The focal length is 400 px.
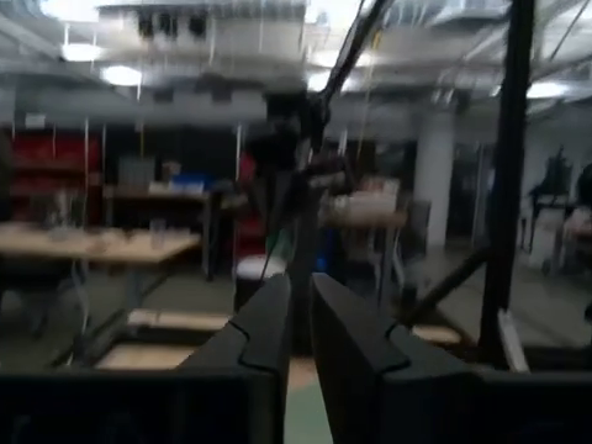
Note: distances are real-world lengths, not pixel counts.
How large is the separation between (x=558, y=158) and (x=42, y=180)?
21.810 feet

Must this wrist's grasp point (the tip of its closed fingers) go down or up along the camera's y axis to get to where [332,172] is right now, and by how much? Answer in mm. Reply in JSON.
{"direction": "up", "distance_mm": 81}

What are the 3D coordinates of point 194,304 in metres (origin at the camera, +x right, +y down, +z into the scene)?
(-1.007, 0.808, 3.868)

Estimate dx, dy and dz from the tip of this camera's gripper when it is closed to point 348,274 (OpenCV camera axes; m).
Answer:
(0.408, 0.398, 3.102)

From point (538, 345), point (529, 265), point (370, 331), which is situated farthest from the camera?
point (529, 265)

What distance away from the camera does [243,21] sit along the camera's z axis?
15.422ft

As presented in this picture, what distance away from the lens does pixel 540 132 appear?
5462 millimetres

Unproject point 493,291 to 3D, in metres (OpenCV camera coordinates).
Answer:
(0.379, 0.134, 0.788)

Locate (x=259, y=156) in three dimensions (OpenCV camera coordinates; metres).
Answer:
(-0.047, -0.083, 0.505)

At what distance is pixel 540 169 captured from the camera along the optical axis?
549.8cm

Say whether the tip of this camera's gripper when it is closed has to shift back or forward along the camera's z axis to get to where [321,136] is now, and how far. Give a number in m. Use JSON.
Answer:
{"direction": "forward", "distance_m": 0.488}

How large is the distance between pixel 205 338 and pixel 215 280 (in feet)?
13.452

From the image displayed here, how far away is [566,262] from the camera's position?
544.0cm

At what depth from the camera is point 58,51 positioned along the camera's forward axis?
4.695 meters

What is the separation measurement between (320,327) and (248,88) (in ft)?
17.658

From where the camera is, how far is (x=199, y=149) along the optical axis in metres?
5.151

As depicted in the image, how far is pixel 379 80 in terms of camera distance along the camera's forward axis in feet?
16.507

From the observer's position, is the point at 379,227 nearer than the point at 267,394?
No

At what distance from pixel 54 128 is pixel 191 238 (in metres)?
3.416

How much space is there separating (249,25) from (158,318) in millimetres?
4599

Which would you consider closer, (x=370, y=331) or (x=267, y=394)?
(x=267, y=394)

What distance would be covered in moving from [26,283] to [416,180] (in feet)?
14.538

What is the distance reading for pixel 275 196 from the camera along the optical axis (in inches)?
19.72

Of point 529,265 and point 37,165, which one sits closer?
point 37,165

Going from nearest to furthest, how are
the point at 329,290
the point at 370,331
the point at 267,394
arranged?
the point at 267,394, the point at 370,331, the point at 329,290

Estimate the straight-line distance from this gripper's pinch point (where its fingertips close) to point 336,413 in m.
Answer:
0.034

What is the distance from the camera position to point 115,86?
4.978 metres
